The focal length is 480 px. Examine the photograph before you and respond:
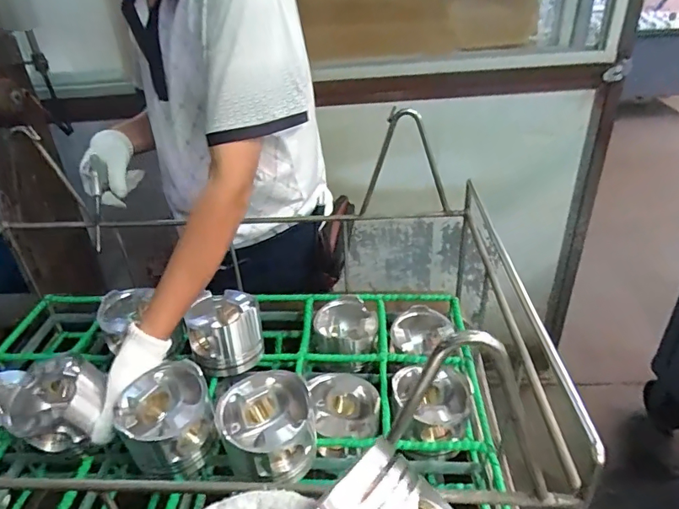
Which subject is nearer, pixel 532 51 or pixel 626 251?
pixel 532 51

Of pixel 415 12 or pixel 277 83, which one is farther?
pixel 415 12

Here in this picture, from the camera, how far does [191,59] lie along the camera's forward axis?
678 mm

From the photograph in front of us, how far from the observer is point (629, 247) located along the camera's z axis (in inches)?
66.04

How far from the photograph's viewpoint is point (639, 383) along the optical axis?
5.168ft

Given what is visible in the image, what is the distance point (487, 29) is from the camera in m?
1.165

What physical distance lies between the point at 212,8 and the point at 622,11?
3.226ft

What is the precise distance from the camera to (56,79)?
4.048 ft

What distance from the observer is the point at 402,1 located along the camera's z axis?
1123 mm

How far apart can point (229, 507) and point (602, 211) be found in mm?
1836

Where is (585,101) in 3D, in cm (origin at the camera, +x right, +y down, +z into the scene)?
(59.5, -37.0, 117.3)

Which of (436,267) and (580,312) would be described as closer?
(436,267)

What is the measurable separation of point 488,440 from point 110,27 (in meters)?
1.196

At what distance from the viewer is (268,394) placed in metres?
0.600

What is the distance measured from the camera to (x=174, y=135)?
0.807 metres

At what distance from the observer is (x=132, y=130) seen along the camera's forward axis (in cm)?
92.5

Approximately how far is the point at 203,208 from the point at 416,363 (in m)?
0.392

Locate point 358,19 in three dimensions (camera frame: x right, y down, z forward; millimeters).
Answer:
(43, -558, 1136)

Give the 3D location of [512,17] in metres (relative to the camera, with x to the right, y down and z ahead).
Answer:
(0.406, -0.558, 1.135)

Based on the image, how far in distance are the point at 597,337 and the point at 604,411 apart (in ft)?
0.812

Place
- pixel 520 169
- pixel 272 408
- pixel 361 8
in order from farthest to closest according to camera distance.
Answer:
pixel 520 169 → pixel 361 8 → pixel 272 408

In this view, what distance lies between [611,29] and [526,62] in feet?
0.700

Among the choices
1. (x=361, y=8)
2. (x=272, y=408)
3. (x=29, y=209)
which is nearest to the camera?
(x=272, y=408)
